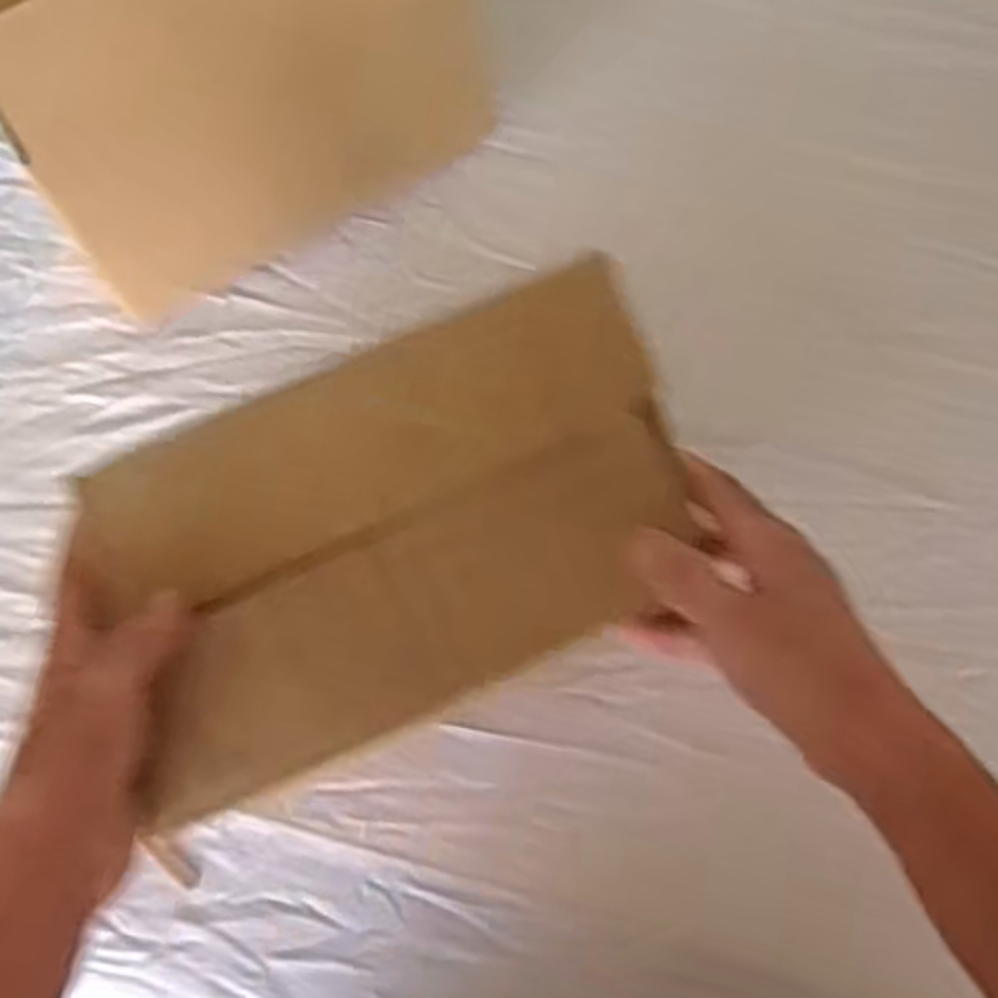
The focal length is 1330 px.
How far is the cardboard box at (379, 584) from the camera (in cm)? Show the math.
Endpoints: (92, 601), (650, 361)
Real size ≈ 22.5 cm
Size in the image = √((650 - 92)² + (601 - 361)²) = 607 px
Depth = focal length · real size / size in the image = 1330 · 22.5 / 607 = 49.3 cm
